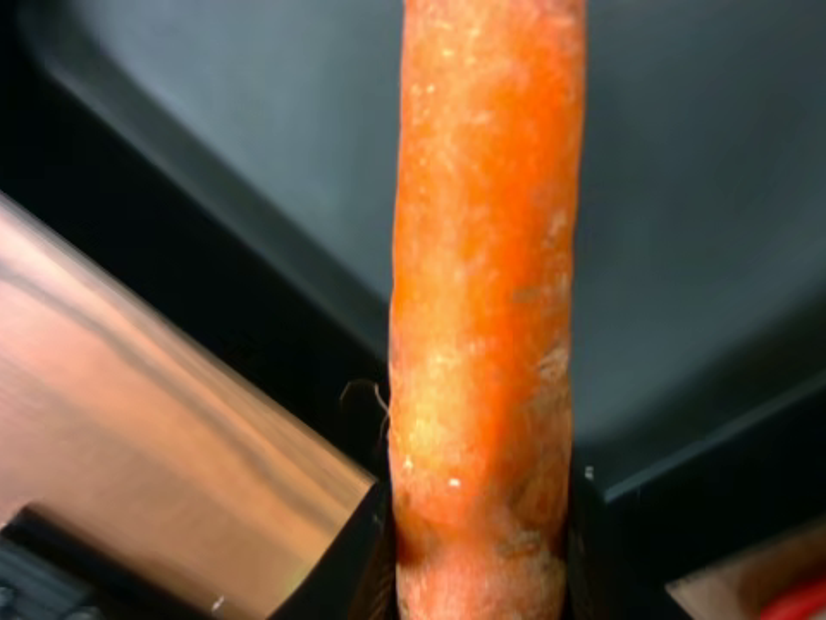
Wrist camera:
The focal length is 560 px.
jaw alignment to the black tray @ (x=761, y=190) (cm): right: 8, up: 3
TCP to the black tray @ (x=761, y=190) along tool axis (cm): 9
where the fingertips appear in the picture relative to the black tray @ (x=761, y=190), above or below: below
